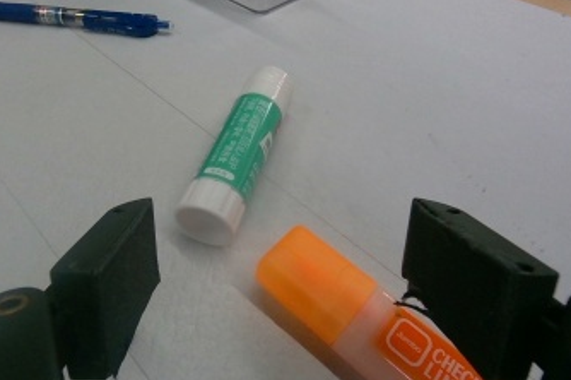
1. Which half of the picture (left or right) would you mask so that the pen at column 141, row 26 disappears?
left
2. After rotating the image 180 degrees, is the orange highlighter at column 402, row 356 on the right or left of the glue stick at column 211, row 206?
left
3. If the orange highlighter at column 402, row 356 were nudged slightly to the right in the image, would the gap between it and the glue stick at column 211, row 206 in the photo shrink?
no
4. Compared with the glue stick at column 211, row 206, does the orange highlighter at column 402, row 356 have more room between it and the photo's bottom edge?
no
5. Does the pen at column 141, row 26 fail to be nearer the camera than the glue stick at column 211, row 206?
yes
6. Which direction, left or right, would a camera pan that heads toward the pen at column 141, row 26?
left
